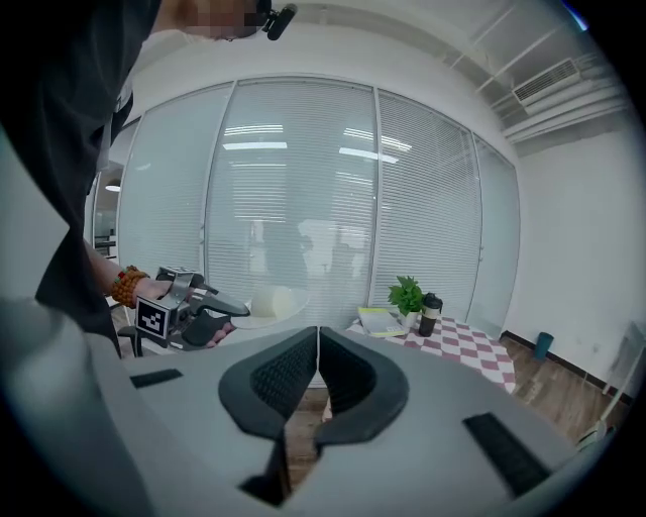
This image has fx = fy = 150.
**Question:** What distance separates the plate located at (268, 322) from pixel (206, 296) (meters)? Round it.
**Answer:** 0.12 m

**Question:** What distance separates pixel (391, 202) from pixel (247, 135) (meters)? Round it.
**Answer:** 1.06 m

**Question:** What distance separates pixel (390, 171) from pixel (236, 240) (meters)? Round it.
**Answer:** 1.10 m

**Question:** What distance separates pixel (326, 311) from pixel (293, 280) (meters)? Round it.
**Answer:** 0.30 m

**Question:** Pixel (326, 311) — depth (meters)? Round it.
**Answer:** Around 0.97 m.

